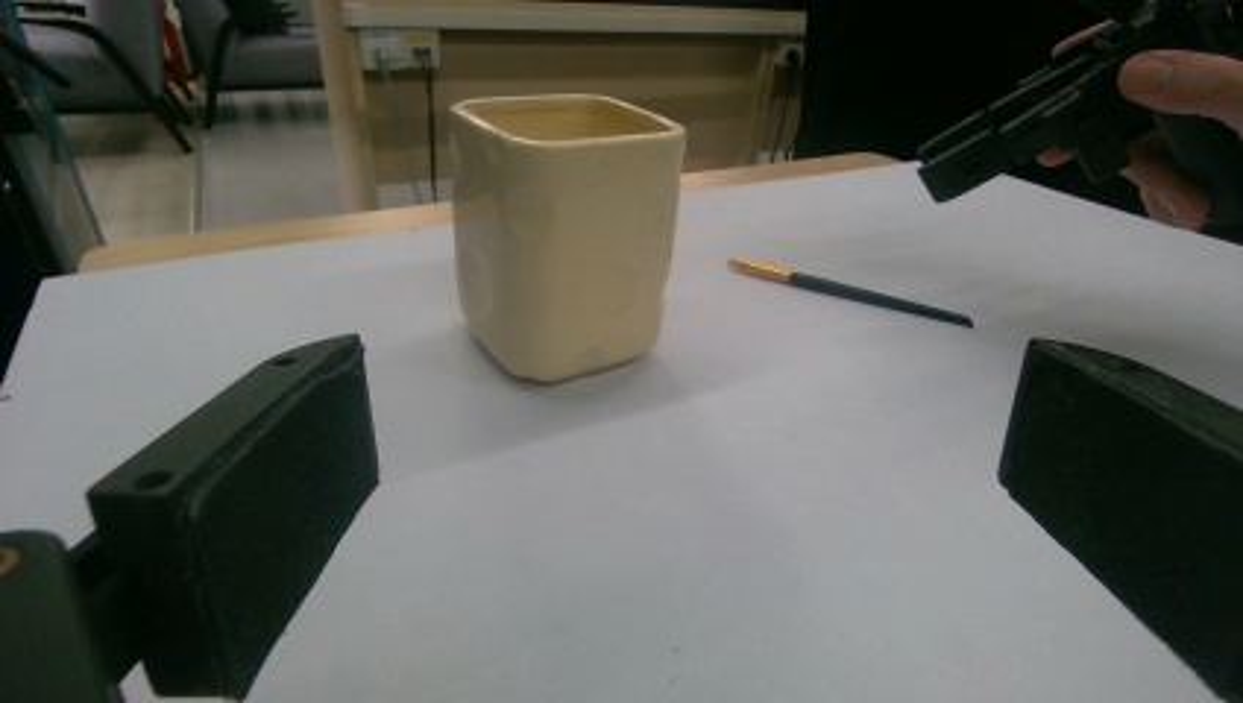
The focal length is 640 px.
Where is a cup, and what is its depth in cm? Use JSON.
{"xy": [567, 156], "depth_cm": 23.4}
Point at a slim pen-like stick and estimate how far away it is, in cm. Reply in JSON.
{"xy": [749, 268], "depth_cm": 41.9}
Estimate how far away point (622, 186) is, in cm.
25.1
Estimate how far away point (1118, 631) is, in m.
0.21
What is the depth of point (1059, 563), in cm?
22.9
